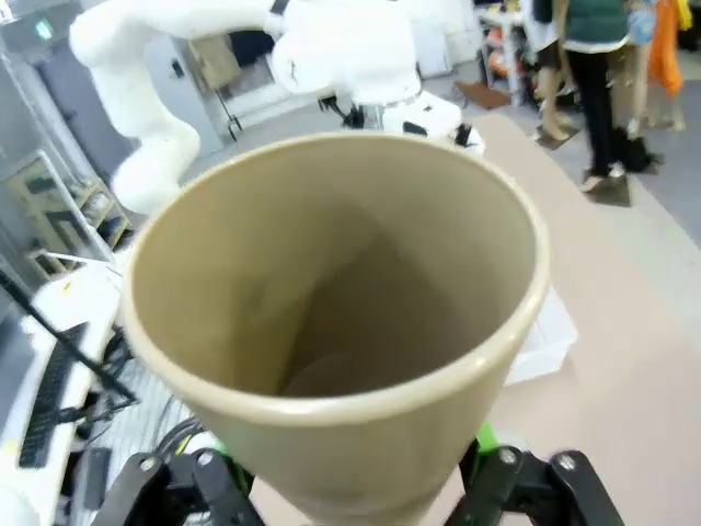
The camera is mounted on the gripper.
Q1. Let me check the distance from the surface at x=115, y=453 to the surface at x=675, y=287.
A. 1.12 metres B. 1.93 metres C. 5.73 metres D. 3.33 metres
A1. B. 1.93 metres

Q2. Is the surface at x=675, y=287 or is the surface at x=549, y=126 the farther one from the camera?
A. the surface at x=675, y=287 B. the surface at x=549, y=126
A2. B. the surface at x=549, y=126

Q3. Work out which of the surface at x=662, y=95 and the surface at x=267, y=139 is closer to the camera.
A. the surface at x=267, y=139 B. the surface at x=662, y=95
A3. B. the surface at x=662, y=95

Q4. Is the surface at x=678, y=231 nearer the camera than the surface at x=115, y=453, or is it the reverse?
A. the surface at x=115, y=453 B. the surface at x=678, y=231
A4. A. the surface at x=115, y=453

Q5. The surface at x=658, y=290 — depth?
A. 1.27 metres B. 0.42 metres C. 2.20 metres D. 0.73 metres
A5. A. 1.27 metres

